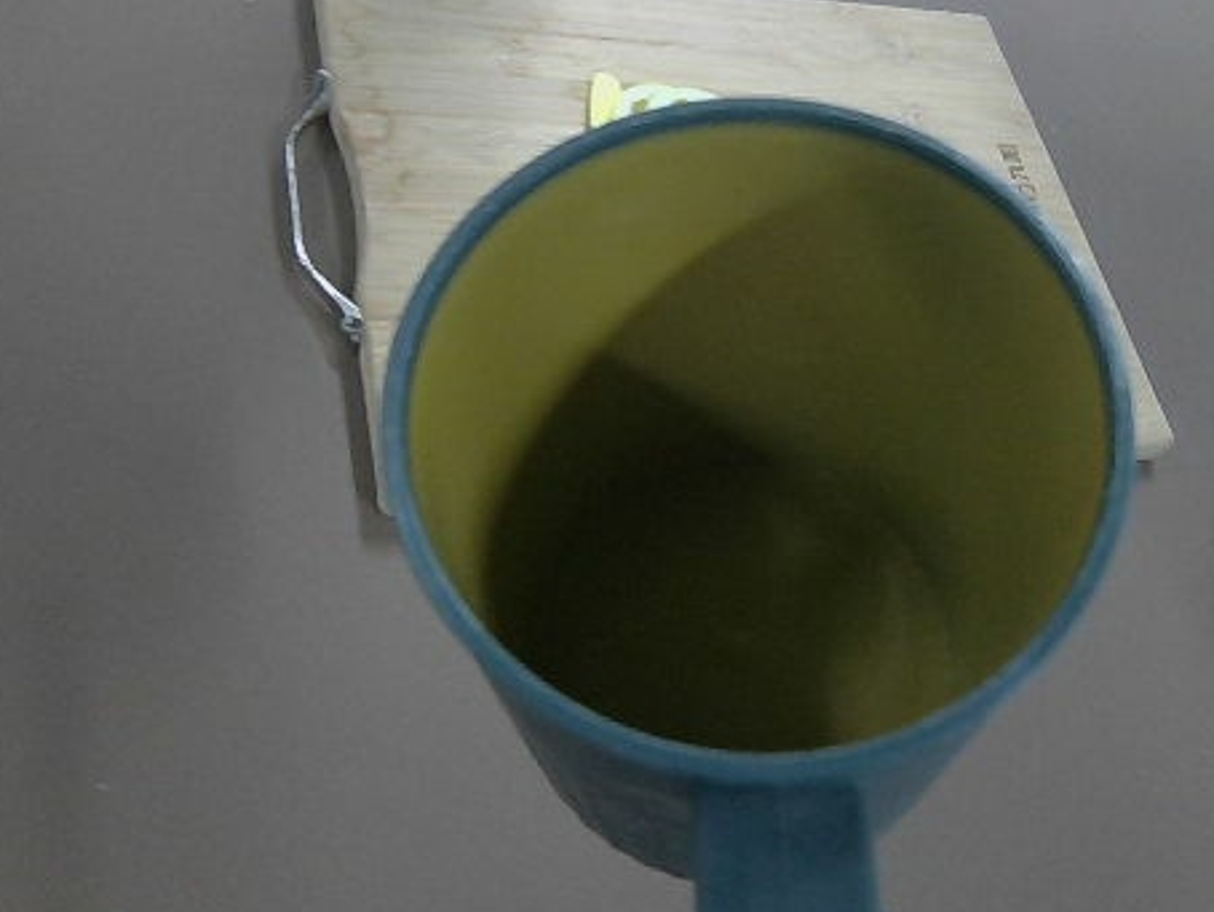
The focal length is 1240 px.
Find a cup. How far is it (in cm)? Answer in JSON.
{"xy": [760, 421], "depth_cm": 17.4}
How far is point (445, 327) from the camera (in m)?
0.123
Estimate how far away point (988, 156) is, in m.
0.577
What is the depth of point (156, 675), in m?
0.352
